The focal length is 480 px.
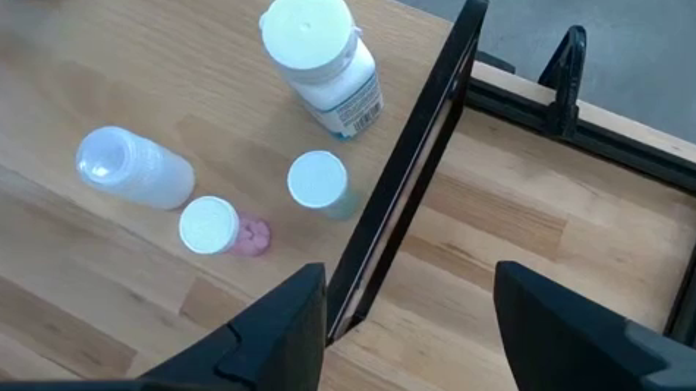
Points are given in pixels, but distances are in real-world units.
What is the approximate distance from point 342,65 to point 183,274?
0.983 ft

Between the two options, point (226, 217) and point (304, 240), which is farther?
point (304, 240)

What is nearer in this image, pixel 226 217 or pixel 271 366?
pixel 271 366

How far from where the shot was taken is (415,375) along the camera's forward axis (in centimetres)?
39.4

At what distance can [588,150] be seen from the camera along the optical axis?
1.297 feet

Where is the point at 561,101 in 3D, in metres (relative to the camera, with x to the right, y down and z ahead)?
(0.175, -0.076, 0.379)

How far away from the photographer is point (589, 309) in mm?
77

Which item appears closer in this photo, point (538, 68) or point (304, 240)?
point (304, 240)

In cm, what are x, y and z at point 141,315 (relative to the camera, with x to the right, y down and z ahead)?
(-18.5, 10.8, 43.4)

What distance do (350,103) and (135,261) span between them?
0.306 m

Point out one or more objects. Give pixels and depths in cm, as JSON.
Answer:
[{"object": "white bottle", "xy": [135, 169], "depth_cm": 23.4}, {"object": "white jar", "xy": [320, 60], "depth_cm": 20.0}, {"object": "green bottle", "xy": [320, 180], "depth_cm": 21.4}, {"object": "pink bottle", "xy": [220, 226], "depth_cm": 21.8}]

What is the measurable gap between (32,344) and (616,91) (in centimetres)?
136.6

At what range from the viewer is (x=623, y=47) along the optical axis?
4.169 feet

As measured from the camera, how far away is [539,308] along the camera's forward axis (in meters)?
0.080

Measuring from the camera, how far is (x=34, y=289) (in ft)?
1.484

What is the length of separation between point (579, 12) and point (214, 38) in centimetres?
130.9

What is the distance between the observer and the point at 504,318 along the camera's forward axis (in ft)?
0.317

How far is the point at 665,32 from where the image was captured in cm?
126.3
